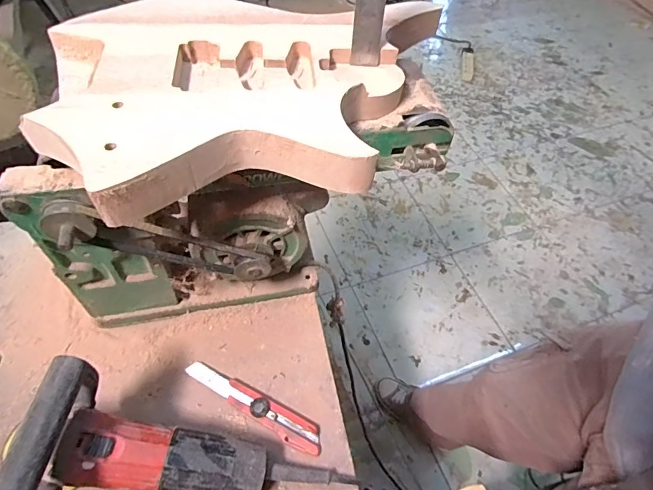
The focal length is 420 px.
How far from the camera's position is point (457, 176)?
1.76m

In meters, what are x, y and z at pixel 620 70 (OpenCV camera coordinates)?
(1.601, -0.952, 2.292)

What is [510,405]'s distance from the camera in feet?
2.26

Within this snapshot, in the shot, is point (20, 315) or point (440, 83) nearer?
point (20, 315)

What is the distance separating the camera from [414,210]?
5.378 ft

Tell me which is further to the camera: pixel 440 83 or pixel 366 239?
pixel 440 83

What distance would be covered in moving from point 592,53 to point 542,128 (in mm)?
818

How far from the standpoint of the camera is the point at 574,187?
5.774 feet

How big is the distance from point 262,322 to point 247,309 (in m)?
0.03

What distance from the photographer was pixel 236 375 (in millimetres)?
536

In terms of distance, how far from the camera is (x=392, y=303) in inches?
55.28

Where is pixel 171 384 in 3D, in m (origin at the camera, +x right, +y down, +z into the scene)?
(-0.195, 0.174, 0.528)

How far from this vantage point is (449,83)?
6.971ft

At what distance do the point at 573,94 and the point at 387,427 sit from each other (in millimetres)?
1923

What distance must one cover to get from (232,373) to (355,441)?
0.72 meters

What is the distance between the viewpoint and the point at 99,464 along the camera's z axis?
392 millimetres

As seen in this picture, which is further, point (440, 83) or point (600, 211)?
point (440, 83)

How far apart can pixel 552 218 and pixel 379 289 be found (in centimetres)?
78.6

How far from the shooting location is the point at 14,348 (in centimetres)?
53.3

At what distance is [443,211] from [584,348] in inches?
45.15

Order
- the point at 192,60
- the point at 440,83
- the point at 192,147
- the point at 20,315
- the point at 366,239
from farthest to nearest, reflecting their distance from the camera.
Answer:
the point at 440,83, the point at 366,239, the point at 20,315, the point at 192,60, the point at 192,147

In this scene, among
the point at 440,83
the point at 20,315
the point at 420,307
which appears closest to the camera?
the point at 20,315

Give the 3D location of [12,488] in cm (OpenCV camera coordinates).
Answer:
(-23.6, 18.3, 31.6)
